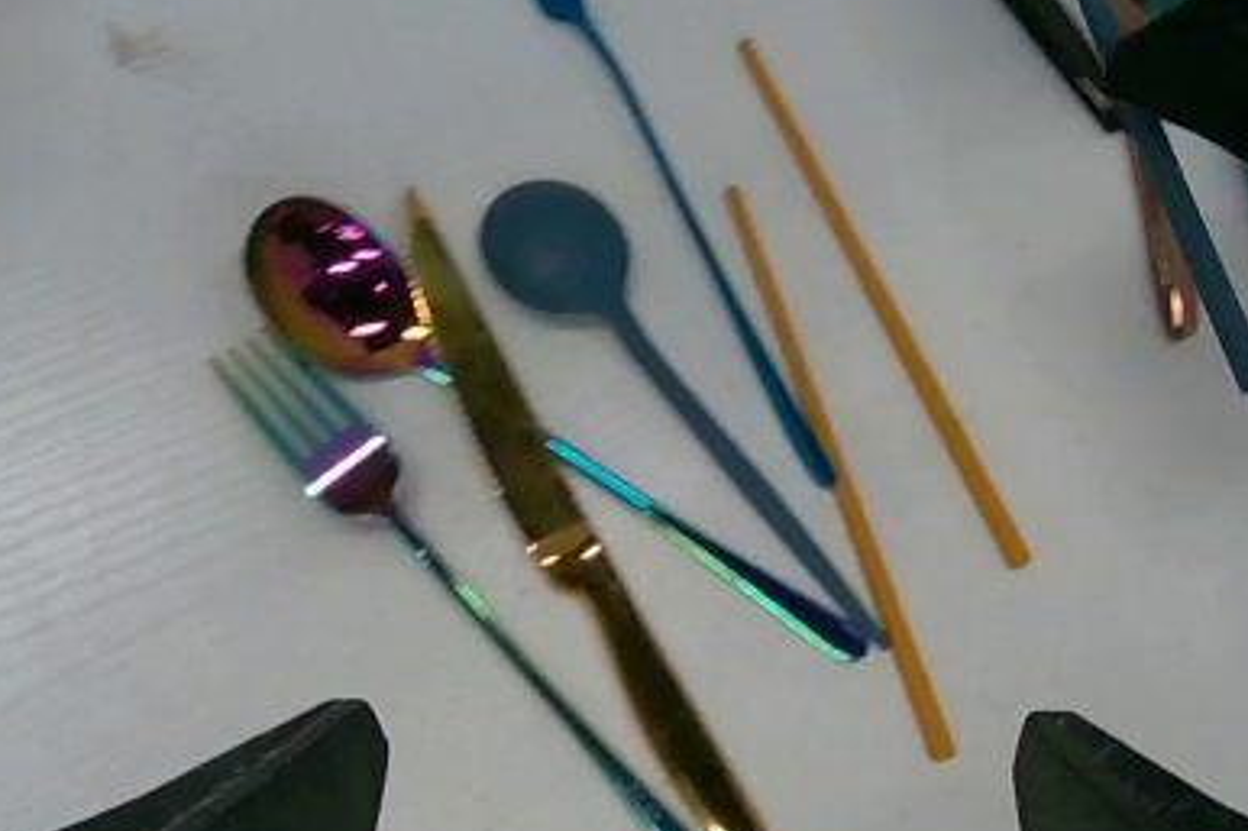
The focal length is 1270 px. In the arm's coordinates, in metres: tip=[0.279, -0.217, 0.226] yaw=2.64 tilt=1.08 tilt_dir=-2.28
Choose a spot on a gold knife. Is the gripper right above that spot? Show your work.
Gold knife: pixel (580, 570)
Spot straight below the gripper: (456, 764)
Offset right in the picture: about 0.032 m
Offset up in the picture: about 0.054 m
Picture right, in the arm's axes = (cos(yaw), sin(yaw)) = (cos(2.64), sin(2.64)) = (-0.877, 0.481)
Picture up, in the arm's axes = (-sin(yaw), cos(yaw)) = (-0.481, -0.877)
Move = offset right * picture right + offset up * picture up = 0.032 * (-0.877, 0.481) + 0.054 * (-0.481, -0.877) = (-0.054, -0.032) m
Target = tip + move = (0.279, -0.217) + (-0.054, -0.032) = (0.225, -0.249) m
Length of the move = sqrt((-0.054)^2 + (-0.032)^2) = 0.063 m
Lined up (within 0.02 m)? 0.063 >= 0.02, so no
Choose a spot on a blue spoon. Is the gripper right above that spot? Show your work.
Blue spoon: pixel (570, 253)
Spot straight below the gripper: (456, 764)
Offset right in the picture: about 0.024 m
Offset up in the picture: about 0.143 m
Picture right, in the arm's axes = (cos(yaw), sin(yaw)) = (cos(2.64), sin(2.64)) = (-0.877, 0.481)
Picture up, in the arm's axes = (-sin(yaw), cos(yaw)) = (-0.481, -0.877)
Move = offset right * picture right + offset up * picture up = 0.024 * (-0.877, 0.481) + 0.143 * (-0.481, -0.877) = (-0.090, -0.114) m
Target = tip + move = (0.279, -0.217) + (-0.090, -0.114) = (0.189, -0.331) m
Length of the move = sqrt((-0.090)^2 + (-0.114)^2) = 0.145 m
Lined up (within 0.02 m)? 0.145 >= 0.02, so no
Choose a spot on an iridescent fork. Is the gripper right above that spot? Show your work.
Iridescent fork: pixel (370, 489)
Spot straight below the gripper: (456, 764)
Offset right in the picture: about -0.027 m
Offset up in the picture: about 0.070 m
Picture right, in the arm's axes = (cos(yaw), sin(yaw)) = (cos(2.64), sin(2.64)) = (-0.877, 0.481)
Picture up, in the arm's axes = (-sin(yaw), cos(yaw)) = (-0.481, -0.877)
Move = offset right * picture right + offset up * picture up = -0.027 * (-0.877, 0.481) + 0.070 * (-0.481, -0.877) = (-0.010, -0.074) m
Target = tip + move = (0.279, -0.217) + (-0.010, -0.074) = (0.269, -0.291) m
Length of the move = sqrt((-0.010)^2 + (-0.074)^2) = 0.075 m
Lined up (within 0.02 m)? 0.075 >= 0.02, so no
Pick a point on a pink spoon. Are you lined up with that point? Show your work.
Pink spoon: pixel (321, 279)
Spot straight below the gripper: (456, 764)
Offset right in the picture: about -0.042 m
Offset up in the picture: about 0.121 m
Picture right, in the arm's axes = (cos(yaw), sin(yaw)) = (cos(2.64), sin(2.64)) = (-0.877, 0.481)
Picture up, in the arm's axes = (-sin(yaw), cos(yaw)) = (-0.481, -0.877)
Move = offset right * picture right + offset up * picture up = -0.042 * (-0.877, 0.481) + 0.121 * (-0.481, -0.877) = (-0.021, -0.126) m
Target = tip + move = (0.279, -0.217) + (-0.021, -0.126) = (0.258, -0.343) m
Length of the move = sqrt((-0.021)^2 + (-0.126)^2) = 0.128 m
Lined up (within 0.02 m)? 0.128 >= 0.02, so no
